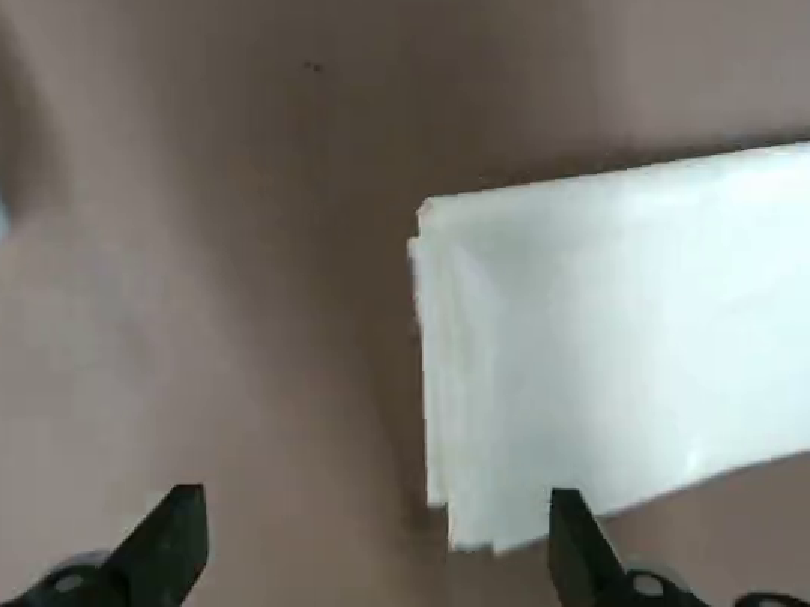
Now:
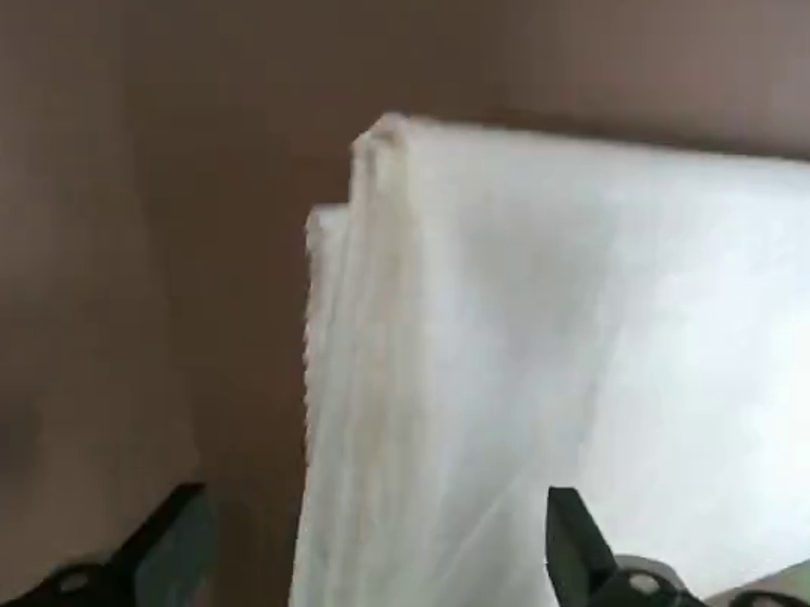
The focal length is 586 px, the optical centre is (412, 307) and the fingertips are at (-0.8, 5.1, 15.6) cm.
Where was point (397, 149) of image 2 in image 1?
[435, 217]
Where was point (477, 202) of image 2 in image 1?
[490, 237]
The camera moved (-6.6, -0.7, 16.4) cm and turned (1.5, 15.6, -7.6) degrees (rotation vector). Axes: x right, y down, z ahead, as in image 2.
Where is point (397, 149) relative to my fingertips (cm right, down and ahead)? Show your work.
In image 1: (435, 217)
Lens distortion: small
Without the rotation = (435, 217) rotated by (-1.5, -15.6, 7.6) degrees = (285, 224)
Shift in x = 285 - 397 = -112 px
Pixels from centre = 285 - 412 = -127 px
Depth = (focal length * move right - pixels from centre * move ahead) / shift = (586 * (-6.6) - (-127) * 16.4) / (-112) = (-3867.6 - (-2082.8)) / (-112) = -1784.8 / (-112) = 15.9 cm
Right of the camera = (x - centre x) * depth / focal length = (397 - 412) * 15.9 / 586 = -0.4 cm
Down from the camera = (y - centre y) * depth / focal length = (149 - 307) * 15.9 / 586 = -4.3 cm
Offset = (right, down, depth) - fingertips = (-0.4, -4.3, 15.9) - (-0.8, 5.1, 15.6) = (0.4, -9.4, 0.3) cm
Is that point where the fingertips would close? no
